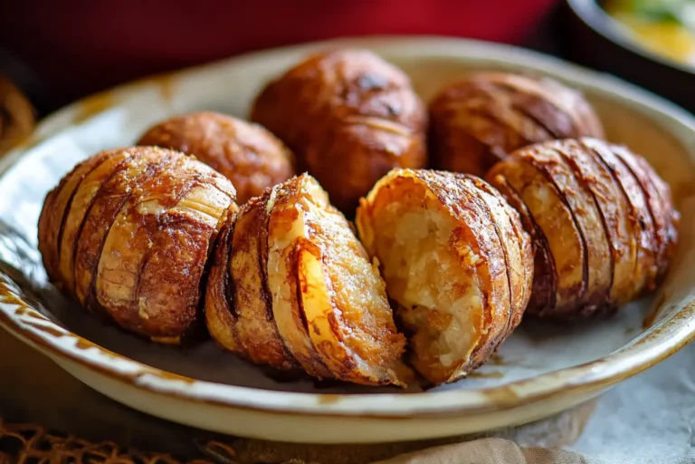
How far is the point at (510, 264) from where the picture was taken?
About 9.8 inches.
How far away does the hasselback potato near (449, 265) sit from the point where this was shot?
About 9.8 inches.
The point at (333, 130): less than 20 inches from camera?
Yes.
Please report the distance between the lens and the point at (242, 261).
About 9.7 inches.
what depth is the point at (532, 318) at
About 11.3 inches.
